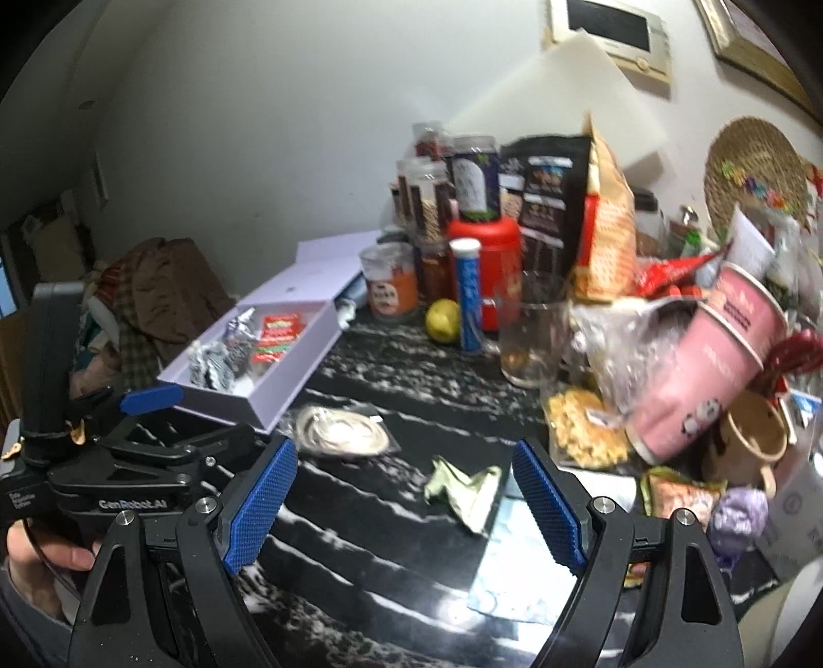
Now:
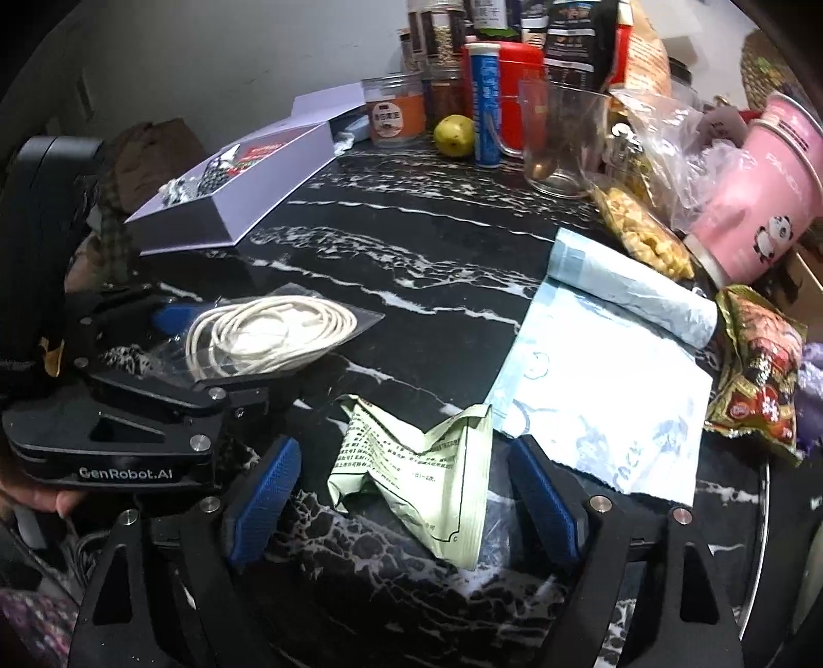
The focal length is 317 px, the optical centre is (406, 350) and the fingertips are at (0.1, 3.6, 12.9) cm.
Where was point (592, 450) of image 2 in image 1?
[535, 611]
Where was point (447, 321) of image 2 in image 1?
[436, 528]
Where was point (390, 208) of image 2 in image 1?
[393, 413]
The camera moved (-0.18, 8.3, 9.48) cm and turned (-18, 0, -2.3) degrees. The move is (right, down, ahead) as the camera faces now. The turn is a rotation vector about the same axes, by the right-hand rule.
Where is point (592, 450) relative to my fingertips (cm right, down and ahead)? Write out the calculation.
In image 1: (535, 611)
Lens distortion: too large to triangulate
Depth ≈ 11.2 cm
Right of the camera ≈ 7.9 cm
Down from the camera ≈ 4.2 cm
From the fingertips = (right, down, depth) − fingertips = (7.9, 4.2, 11.2) − (0.1, 3.6, 12.9) = (7.8, 0.6, -1.7) cm
Between the fingers? no
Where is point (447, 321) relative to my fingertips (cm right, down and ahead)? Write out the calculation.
In image 1: (436, 528)
Lens distortion: too large to triangulate
Depth ≈ 16.7 cm
Right of the camera = (x − centre x) × depth / focal length = (447 − 406) × 16.7 / 317 = 2.2 cm
Down from the camera = (y − centre y) × depth / focal length = (321 − 350) × 16.7 / 317 = -1.5 cm
From the fingertips = (right, down, depth) − fingertips = (2.2, -1.5, 16.7) − (0.1, 3.6, 12.9) = (2.1, -5.1, 3.8) cm
Between the fingers? no
